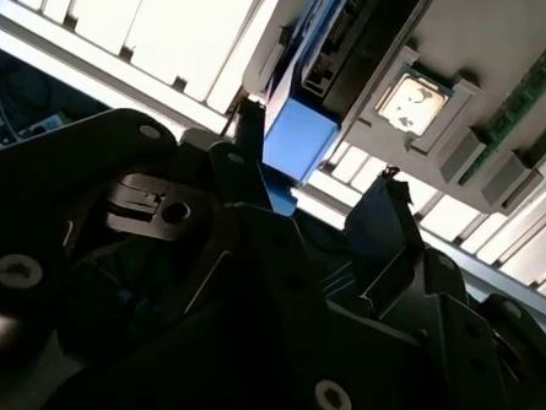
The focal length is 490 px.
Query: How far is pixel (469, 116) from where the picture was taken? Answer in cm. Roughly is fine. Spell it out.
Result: thirty-one centimetres
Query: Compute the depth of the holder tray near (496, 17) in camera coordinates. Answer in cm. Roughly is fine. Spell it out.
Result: twenty-eight centimetres
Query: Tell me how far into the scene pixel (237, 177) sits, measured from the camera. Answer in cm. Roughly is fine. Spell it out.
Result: eleven centimetres
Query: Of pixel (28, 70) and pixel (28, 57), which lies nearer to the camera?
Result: pixel (28, 57)
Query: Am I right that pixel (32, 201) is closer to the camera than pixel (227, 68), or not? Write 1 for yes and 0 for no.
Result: 1
